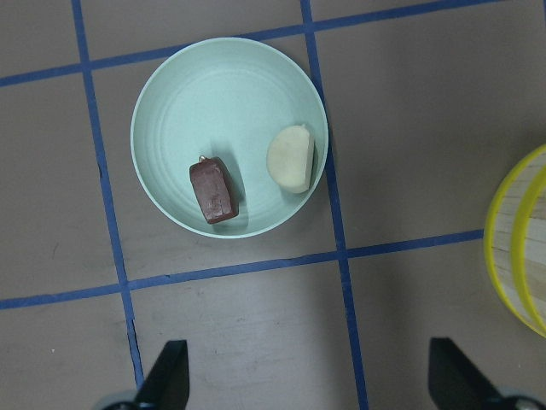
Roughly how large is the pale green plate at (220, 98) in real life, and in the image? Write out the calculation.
Real span ≈ 20.0 cm
Edges: (229, 38), (229, 237)
Span in pixels = 237 - 38 = 199 px
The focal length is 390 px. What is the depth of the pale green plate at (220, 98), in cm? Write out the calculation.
Distance = focal length * real span / span in pixels = 390 * 20.0 / 199 = 39.2 cm
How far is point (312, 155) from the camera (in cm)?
40.0
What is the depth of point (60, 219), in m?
0.43
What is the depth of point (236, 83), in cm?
41.6
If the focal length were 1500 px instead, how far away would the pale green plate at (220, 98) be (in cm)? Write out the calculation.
Distance = focal length * real span / span in pixels = 1500 * 20.0 / 199 = 150.8 cm
